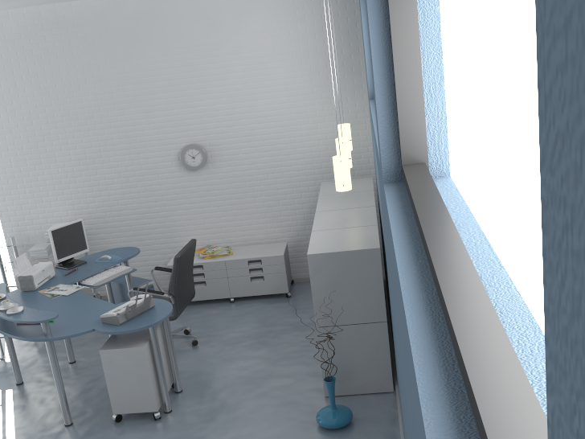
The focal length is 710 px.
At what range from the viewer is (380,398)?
17.3 ft

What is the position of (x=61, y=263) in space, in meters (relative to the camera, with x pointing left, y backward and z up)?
(2.21, -6.88, -0.42)

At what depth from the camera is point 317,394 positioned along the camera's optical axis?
214 inches

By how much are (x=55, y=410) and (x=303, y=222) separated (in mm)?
3177

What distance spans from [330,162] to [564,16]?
7316 millimetres

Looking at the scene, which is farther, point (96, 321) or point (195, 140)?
point (195, 140)

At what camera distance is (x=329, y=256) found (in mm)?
5065

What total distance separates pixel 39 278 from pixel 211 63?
107 inches

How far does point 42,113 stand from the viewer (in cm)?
759

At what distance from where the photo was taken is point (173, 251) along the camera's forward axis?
311 inches

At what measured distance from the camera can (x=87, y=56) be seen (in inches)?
291

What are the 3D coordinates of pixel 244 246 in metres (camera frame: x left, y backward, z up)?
(0.52, -7.74, -0.29)

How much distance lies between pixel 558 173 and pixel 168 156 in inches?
298

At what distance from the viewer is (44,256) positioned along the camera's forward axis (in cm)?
763

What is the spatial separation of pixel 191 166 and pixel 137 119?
738 millimetres

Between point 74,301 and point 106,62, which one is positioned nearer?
point 74,301

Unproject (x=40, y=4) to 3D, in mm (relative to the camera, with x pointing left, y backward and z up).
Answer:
(2495, -7142, 2129)

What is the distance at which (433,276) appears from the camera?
1878 mm

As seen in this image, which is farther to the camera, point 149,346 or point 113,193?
point 113,193

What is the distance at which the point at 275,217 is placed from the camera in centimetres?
769

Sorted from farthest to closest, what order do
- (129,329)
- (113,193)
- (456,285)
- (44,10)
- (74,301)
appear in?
(113,193) > (44,10) > (74,301) > (129,329) > (456,285)

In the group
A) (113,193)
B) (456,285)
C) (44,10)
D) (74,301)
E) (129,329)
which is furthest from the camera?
(113,193)

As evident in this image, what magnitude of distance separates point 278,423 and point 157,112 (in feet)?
12.3
